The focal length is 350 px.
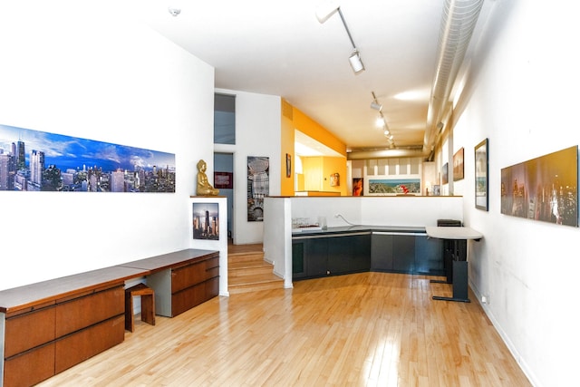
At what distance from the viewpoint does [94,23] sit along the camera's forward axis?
12.6 feet

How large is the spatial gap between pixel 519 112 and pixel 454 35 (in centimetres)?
112

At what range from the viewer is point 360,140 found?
13953mm

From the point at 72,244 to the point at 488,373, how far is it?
406cm

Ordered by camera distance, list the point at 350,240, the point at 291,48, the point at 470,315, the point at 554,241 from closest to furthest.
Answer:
the point at 554,241 → the point at 470,315 → the point at 291,48 → the point at 350,240

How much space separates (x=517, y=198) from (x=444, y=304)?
7.36 ft

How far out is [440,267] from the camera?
255 inches

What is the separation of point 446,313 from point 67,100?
497cm

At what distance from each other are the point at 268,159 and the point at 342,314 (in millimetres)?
4129

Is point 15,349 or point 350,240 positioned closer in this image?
point 15,349

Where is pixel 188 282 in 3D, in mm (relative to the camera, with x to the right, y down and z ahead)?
(-1319, 1159, 4570)

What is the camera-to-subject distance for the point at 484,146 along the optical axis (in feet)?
14.4

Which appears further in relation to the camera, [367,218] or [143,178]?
[367,218]

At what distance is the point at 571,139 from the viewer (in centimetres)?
216

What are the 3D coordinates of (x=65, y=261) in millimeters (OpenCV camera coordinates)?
(-2266, 687, 3537)

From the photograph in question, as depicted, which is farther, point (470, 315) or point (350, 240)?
point (350, 240)

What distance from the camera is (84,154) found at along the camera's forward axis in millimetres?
3715

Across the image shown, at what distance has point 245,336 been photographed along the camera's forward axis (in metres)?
3.71

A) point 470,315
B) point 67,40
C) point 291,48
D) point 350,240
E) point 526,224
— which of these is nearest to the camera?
point 526,224

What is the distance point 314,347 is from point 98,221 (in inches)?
106

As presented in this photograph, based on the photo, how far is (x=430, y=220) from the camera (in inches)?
280

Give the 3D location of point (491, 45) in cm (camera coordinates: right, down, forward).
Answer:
(236, -173, 409)

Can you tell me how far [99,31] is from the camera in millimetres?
3896
